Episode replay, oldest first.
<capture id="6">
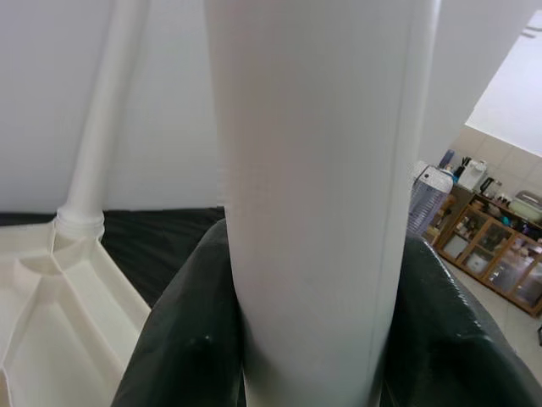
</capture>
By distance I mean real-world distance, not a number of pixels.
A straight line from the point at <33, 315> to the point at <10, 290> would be four centimetres long.
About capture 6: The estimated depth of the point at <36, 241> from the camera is forty-two centimetres.
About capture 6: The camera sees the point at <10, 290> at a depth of thirty-six centimetres.
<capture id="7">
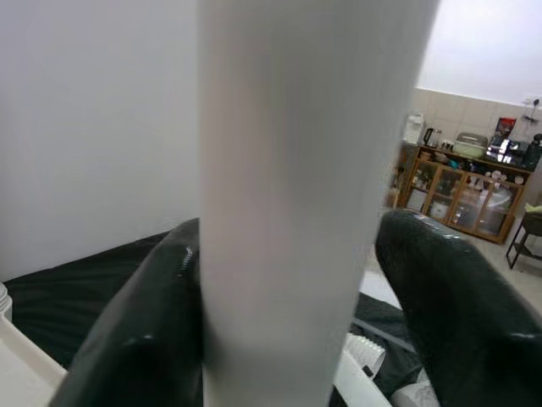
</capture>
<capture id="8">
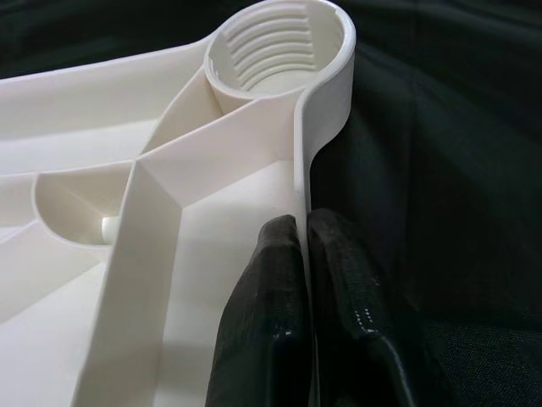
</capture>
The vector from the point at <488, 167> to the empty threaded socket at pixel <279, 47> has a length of eleven centimetres.
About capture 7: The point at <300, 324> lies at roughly six centimetres from the camera.
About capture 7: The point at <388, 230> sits eight centimetres from the camera.
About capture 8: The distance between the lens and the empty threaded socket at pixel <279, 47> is sixteen centimetres.
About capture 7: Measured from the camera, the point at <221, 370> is seven centimetres away.
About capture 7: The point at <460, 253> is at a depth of seven centimetres.
